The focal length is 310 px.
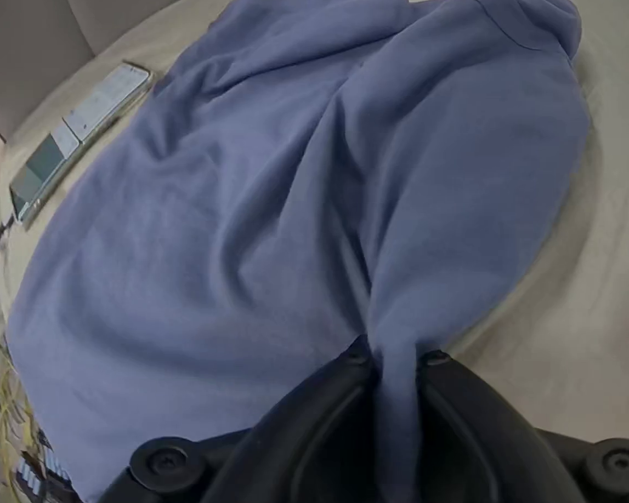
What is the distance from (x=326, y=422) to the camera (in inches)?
2.68

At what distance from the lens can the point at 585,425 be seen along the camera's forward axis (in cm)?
7.9

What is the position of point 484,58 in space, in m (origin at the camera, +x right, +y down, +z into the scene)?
(0.081, -0.096, 0.117)

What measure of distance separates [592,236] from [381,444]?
0.430 ft

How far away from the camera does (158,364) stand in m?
0.12

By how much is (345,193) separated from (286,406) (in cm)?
8.8

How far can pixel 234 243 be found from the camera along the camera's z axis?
13.3cm

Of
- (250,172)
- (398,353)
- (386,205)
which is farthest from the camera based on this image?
(250,172)

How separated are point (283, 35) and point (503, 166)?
0.551 feet

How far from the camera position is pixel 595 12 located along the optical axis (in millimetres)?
190

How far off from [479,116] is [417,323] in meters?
0.09

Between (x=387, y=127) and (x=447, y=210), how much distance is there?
0.164 feet

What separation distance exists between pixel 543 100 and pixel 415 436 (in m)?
0.15

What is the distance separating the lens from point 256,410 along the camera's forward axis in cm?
10.7

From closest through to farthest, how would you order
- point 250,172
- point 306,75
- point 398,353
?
point 398,353 → point 250,172 → point 306,75

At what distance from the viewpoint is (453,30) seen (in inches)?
4.55

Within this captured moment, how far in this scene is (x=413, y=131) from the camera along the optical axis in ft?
0.39

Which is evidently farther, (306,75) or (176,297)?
(306,75)

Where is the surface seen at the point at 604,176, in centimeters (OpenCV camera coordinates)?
(15.8, -3.7, 11.6)

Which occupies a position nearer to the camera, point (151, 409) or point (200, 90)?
point (151, 409)

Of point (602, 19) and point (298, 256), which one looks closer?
point (298, 256)

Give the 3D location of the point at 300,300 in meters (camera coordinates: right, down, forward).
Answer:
(-0.006, 0.018, 0.117)

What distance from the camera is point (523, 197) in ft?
0.34
